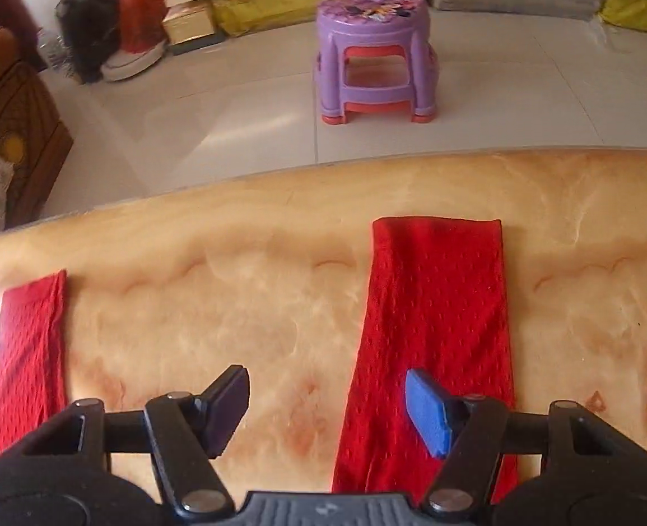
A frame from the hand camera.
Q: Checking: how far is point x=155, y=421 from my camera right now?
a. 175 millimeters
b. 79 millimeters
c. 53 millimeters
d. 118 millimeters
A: b
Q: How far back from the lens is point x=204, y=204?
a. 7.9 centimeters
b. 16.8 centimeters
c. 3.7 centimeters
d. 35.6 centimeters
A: d
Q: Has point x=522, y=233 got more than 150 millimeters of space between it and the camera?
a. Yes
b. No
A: a
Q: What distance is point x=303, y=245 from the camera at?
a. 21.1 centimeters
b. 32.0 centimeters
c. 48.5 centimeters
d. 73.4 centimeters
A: b
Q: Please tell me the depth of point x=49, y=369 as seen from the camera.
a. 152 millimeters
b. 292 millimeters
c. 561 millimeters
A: b
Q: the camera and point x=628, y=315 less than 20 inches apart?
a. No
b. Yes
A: b
